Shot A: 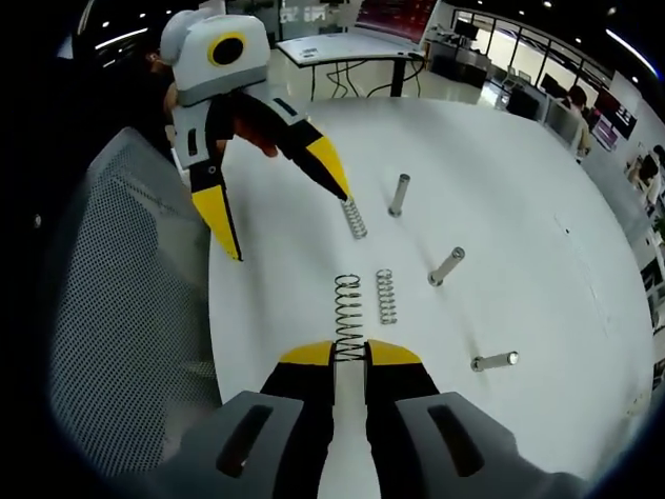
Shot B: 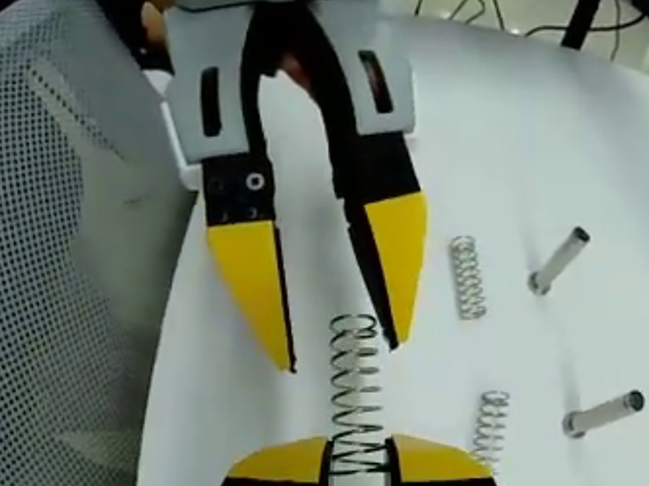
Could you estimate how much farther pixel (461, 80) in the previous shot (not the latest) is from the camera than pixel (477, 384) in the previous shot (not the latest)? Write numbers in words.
two hundred seventy-five centimetres
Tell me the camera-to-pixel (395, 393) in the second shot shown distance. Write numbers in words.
twenty centimetres
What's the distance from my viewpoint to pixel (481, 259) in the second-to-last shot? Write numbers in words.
twenty-three centimetres
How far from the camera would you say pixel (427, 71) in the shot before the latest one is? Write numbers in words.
three hundred seven centimetres
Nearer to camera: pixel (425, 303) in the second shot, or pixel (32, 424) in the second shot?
pixel (32, 424) in the second shot
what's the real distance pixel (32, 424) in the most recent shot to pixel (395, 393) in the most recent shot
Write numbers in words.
twenty centimetres
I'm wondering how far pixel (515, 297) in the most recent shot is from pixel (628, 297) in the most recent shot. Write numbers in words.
ten centimetres
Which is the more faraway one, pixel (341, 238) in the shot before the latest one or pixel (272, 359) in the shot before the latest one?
pixel (341, 238) in the shot before the latest one
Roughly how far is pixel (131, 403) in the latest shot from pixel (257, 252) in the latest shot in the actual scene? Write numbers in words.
eighteen centimetres
